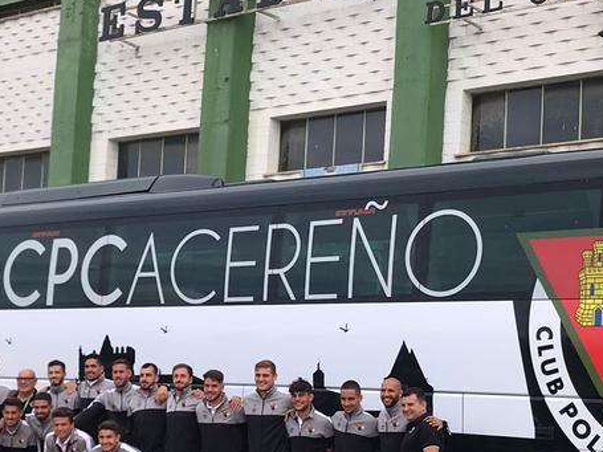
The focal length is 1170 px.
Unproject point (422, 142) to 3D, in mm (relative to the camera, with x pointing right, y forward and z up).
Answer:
(1905, 18676, 1310)

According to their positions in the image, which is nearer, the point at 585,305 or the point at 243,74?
the point at 585,305

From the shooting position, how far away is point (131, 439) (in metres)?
10.2

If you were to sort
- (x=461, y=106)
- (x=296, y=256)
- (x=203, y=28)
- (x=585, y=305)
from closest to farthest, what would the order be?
(x=585, y=305) < (x=296, y=256) < (x=461, y=106) < (x=203, y=28)

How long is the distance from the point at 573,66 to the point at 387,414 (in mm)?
10439

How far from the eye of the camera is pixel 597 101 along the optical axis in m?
17.6

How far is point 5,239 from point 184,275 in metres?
2.55

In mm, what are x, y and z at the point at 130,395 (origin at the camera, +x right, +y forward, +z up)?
(-1542, 10453, -1529)

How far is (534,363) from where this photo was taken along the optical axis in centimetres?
877

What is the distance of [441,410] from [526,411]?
695 mm

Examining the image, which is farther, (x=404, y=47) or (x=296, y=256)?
(x=404, y=47)

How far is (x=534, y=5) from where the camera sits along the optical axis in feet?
59.9

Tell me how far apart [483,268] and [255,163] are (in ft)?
41.5

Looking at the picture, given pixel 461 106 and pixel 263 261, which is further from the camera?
pixel 461 106

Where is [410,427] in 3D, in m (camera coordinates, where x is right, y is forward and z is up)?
(0.78, 8.34, -1.45)

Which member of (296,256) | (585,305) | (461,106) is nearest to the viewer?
(585,305)

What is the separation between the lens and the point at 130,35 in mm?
23465

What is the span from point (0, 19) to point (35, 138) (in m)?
3.35

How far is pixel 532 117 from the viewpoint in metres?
18.3

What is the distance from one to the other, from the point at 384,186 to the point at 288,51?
461 inches

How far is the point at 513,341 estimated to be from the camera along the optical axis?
8.89 m

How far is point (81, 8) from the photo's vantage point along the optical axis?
2413cm

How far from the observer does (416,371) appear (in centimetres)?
930
